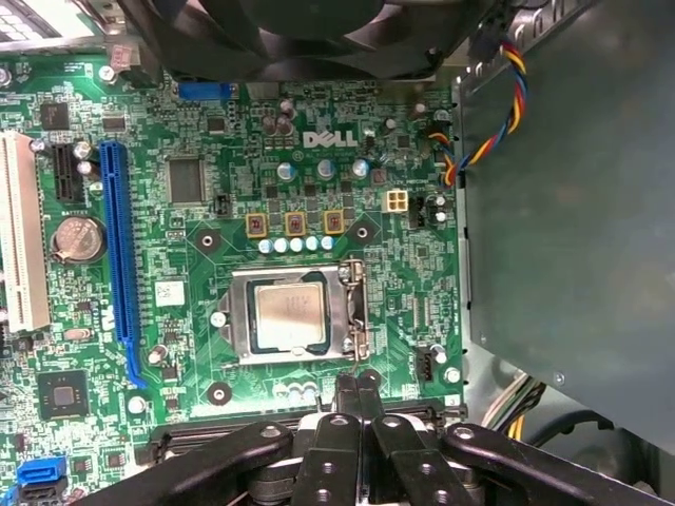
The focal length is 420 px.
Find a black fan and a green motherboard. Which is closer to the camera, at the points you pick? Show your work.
Black fan: at (226, 41), depth ~ 13.6 cm
Green motherboard: at (296, 183), depth ~ 20.5 cm
Depths: 13.6 < 20.5
Answer: black fan
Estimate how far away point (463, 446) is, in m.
0.101
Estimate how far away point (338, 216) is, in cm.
20.1
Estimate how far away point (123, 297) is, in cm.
19.1
